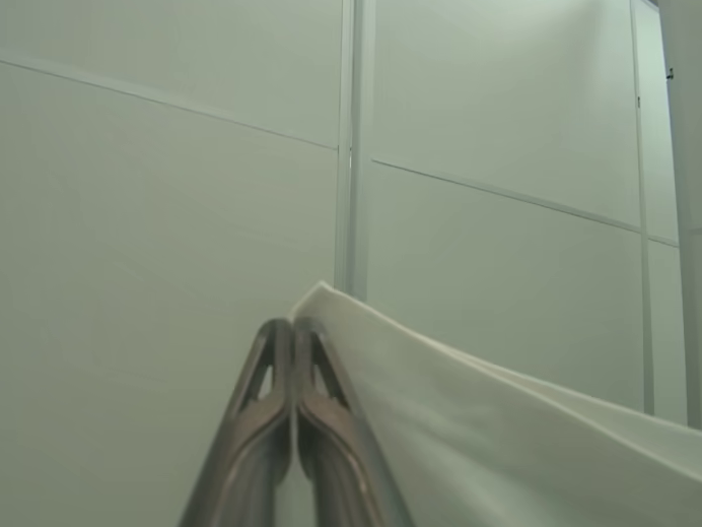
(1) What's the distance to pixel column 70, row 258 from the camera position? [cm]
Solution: The depth of pixel column 70, row 258 is 46.4 cm.
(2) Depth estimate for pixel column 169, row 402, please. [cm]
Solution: Pixel column 169, row 402 is at a depth of 49.5 cm.
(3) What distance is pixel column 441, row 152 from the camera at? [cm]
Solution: The z-distance from the camera to pixel column 441, row 152 is 77.9 cm.
